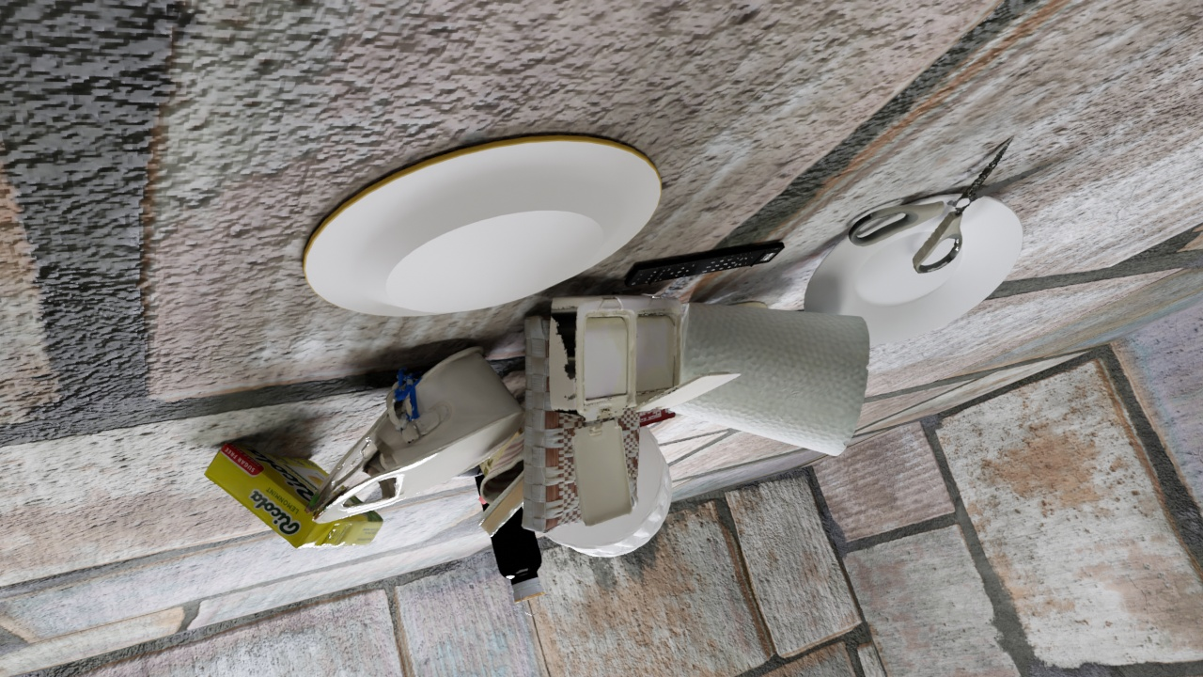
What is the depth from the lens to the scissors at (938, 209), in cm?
73.3
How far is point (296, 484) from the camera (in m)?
0.849
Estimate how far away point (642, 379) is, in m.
0.646
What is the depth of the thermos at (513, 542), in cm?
118.8
